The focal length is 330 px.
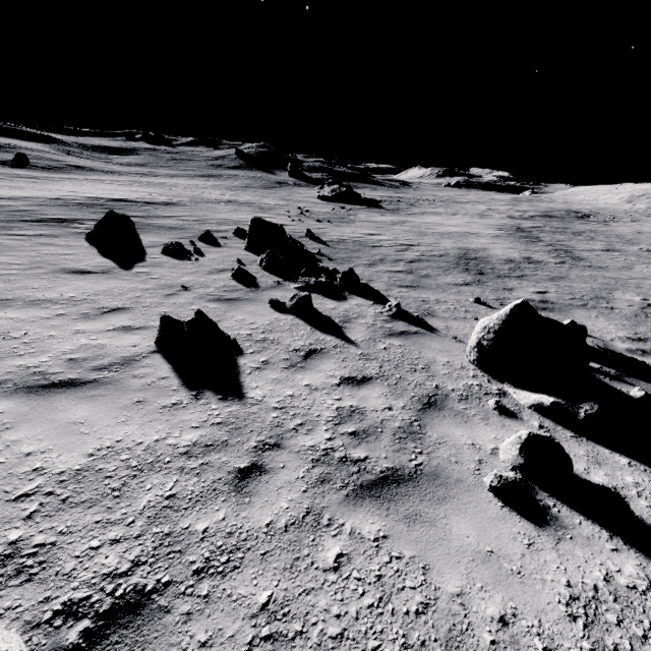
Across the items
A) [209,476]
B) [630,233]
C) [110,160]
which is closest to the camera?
[209,476]

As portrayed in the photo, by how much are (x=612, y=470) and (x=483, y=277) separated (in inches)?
401

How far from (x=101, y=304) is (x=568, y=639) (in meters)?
8.11

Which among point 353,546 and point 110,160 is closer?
point 353,546

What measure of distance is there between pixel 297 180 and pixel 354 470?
71.8 m

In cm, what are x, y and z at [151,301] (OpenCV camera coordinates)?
(-383, -52, 715)

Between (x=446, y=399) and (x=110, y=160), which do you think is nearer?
(x=446, y=399)

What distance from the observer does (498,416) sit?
4.59m

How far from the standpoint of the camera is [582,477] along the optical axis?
363 cm

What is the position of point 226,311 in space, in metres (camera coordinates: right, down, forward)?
(-2.15, -0.30, 7.07)

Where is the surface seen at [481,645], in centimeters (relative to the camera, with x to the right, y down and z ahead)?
(99, 203, 207)

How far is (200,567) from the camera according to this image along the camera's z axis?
7.53 ft

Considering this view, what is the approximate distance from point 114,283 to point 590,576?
9.58m

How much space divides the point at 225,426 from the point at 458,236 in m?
22.4

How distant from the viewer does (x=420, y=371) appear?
554 centimetres

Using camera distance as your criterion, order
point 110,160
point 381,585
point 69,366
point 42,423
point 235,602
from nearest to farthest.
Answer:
point 235,602, point 381,585, point 42,423, point 69,366, point 110,160

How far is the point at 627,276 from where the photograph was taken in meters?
15.0

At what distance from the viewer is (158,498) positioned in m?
2.75

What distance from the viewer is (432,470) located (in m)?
3.45

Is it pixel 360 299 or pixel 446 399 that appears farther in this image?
pixel 360 299

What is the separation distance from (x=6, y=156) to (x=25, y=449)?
64319 millimetres

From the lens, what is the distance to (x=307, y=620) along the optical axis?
6.81 ft

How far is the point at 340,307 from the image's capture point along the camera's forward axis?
8.07 meters
